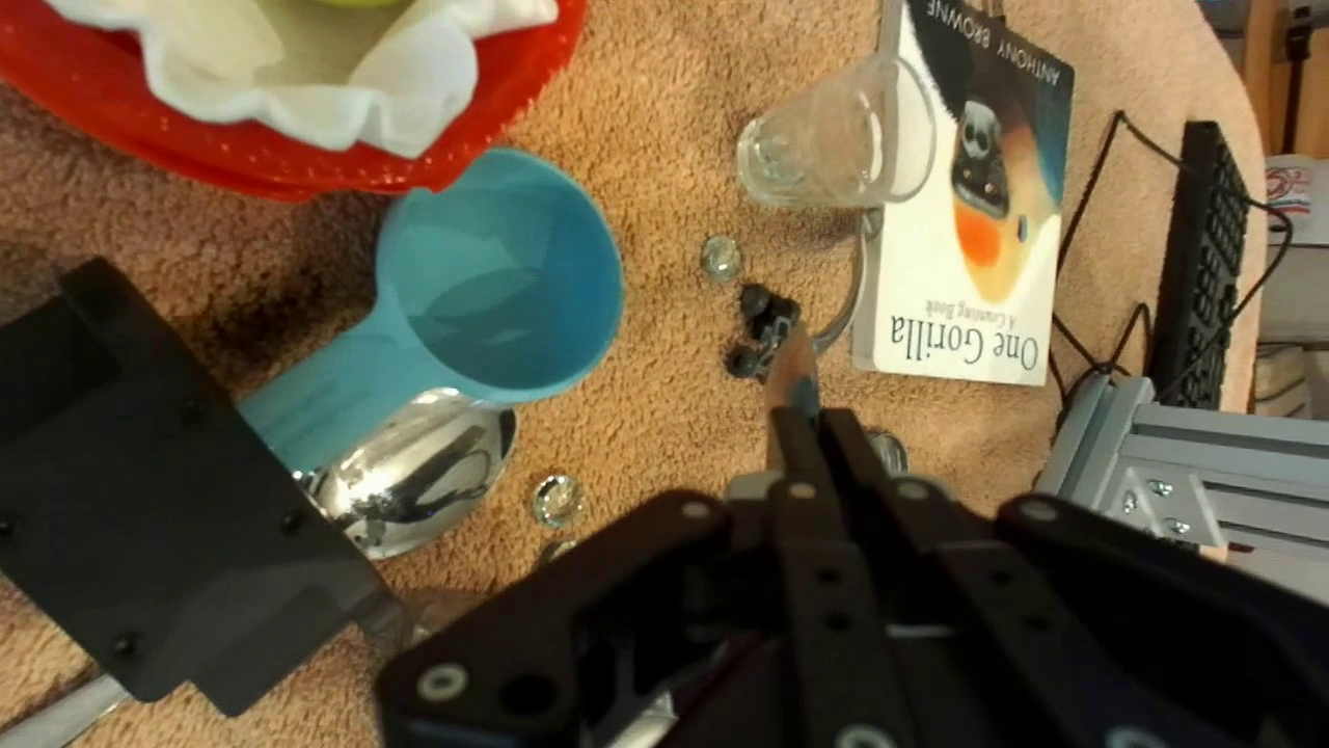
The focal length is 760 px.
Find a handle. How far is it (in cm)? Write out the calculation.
Location: (325, 403)
Edges: (316, 352), (369, 432)
Size in pixels = sqrt((369 - 316)^2 + (432 - 352)^2) = 96 px
True size ≈ 2.2 cm
Depth = focal length * true size / size in pixels = 760 * 2.2 / 96 = 17.4 cm
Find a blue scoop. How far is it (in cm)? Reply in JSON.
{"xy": [491, 323], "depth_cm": 23.6}
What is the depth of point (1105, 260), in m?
0.518
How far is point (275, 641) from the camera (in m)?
0.186
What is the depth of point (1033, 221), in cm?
42.2
